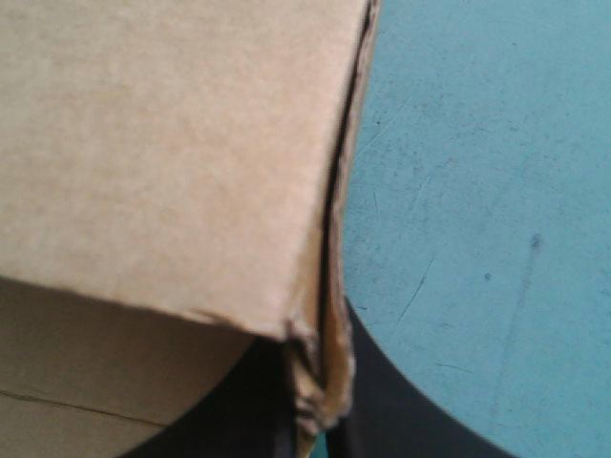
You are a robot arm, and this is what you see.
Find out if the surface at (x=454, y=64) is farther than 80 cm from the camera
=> nope
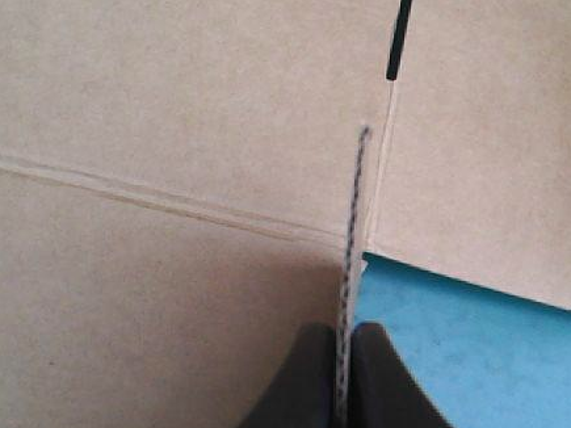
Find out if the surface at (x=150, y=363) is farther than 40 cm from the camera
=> nope
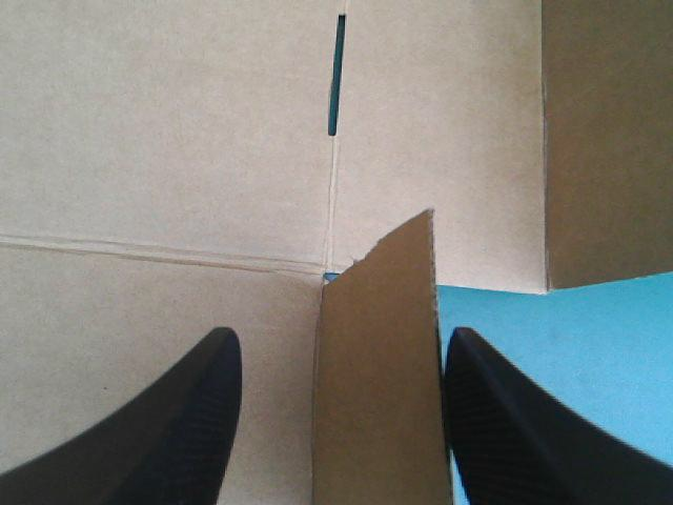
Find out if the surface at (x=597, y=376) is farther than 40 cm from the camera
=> nope
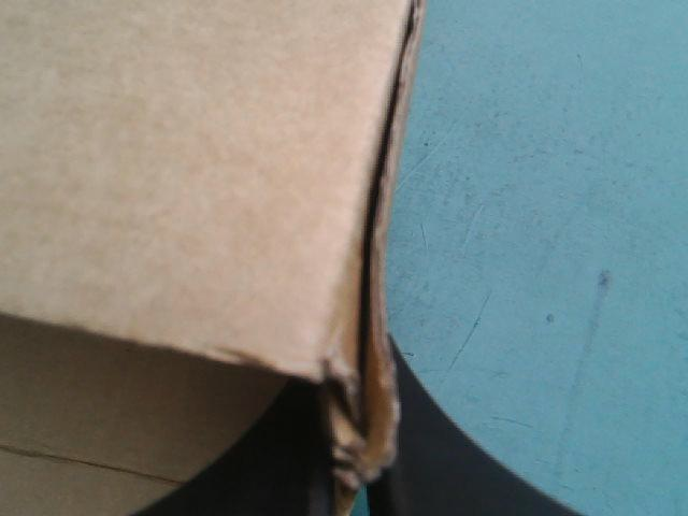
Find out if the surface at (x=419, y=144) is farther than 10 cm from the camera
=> yep
